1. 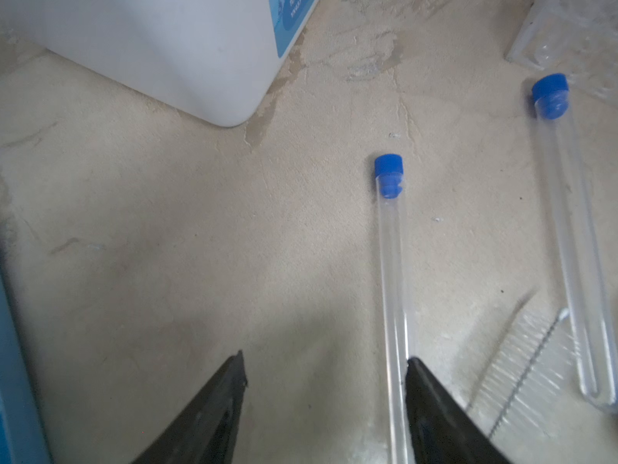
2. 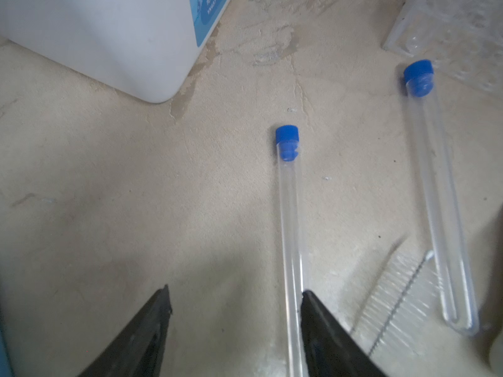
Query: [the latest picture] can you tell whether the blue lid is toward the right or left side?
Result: Right.
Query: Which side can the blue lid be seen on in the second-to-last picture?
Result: Right.
